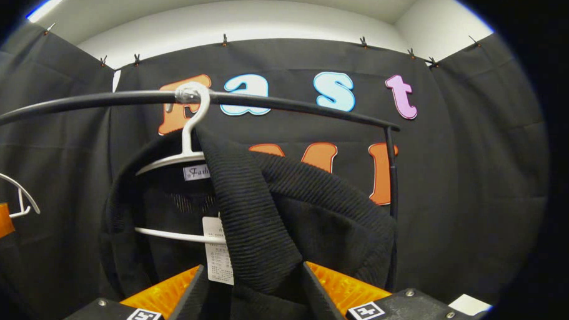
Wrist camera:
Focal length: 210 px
distance camera the black rail located at [98, 100]
A) 14.4 cm
B) 7.6 cm
Answer:
A) 14.4 cm
What is the distance between the camera and the black ribbed knit jacket located at [280, 218]?
A) 15.5 cm
B) 10.4 cm
Answer:
A) 15.5 cm
The surface at [395, 102] is it farther from camera than the surface at [104, 100]?
A) Yes
B) No
Answer:
A) Yes
Judging by depth only, is the surface at [353, 85] nearer to the viewer than the surface at [169, 190]?
A) Yes
B) No
Answer:
B) No
Range to the surface at [260, 79]?
A) 184.1 cm
B) 91.0 cm
Answer:
B) 91.0 cm
Depth reading at the surface at [261, 112]?
A) 134.8 cm
B) 204.9 cm
C) 88.6 cm
D) 311.5 cm
Answer:
C) 88.6 cm
